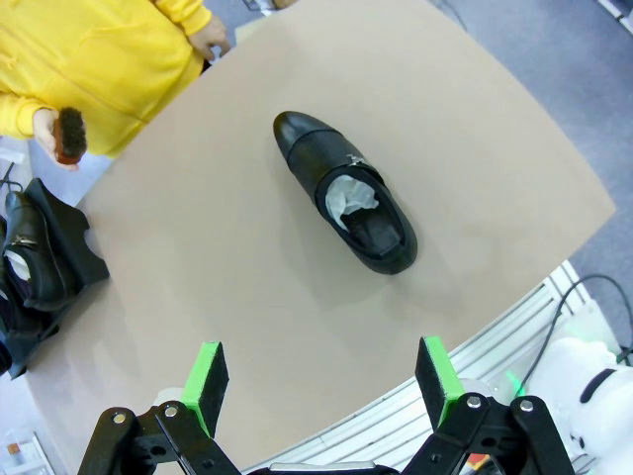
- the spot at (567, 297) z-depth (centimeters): 49.5
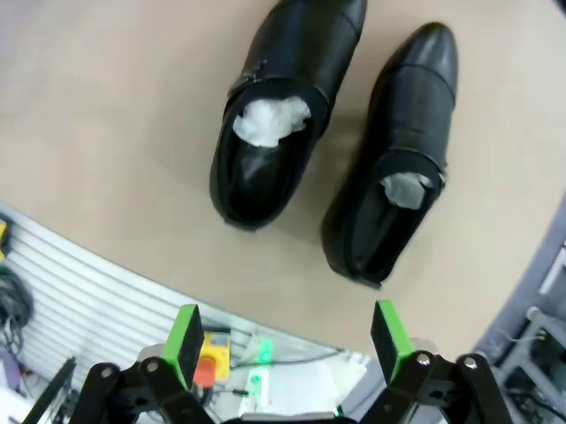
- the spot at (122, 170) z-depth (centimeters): 31.3
